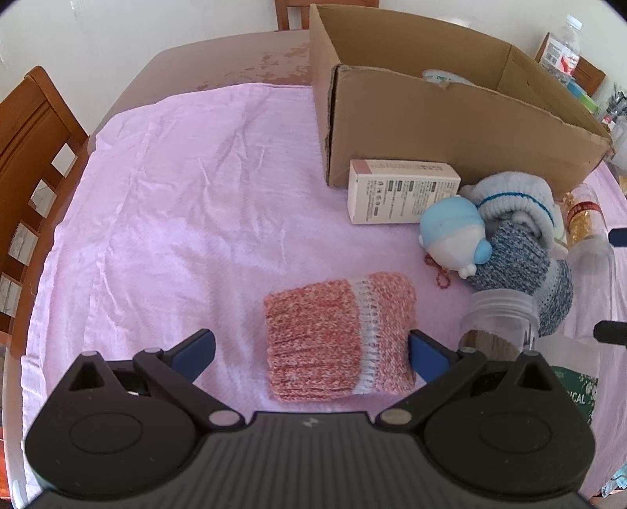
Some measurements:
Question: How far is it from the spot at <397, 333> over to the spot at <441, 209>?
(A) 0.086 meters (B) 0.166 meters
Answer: (A)

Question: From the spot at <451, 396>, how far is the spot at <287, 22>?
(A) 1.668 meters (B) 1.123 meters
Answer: (B)

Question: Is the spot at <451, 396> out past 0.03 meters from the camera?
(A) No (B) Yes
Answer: (B)

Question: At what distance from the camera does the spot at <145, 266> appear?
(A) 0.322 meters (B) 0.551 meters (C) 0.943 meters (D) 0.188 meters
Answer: (D)

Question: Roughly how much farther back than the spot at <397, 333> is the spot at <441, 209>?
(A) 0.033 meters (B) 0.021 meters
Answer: (A)

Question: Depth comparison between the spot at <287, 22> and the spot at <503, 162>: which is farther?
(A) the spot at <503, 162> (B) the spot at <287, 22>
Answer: (B)

